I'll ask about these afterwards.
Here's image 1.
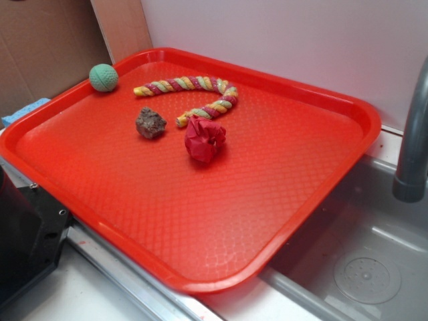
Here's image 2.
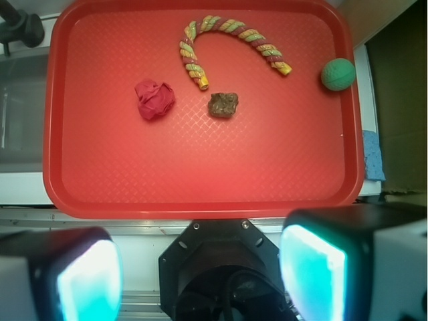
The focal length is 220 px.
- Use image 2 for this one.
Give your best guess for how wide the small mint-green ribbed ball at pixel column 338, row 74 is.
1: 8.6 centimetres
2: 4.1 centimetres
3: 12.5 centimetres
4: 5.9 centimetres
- 2
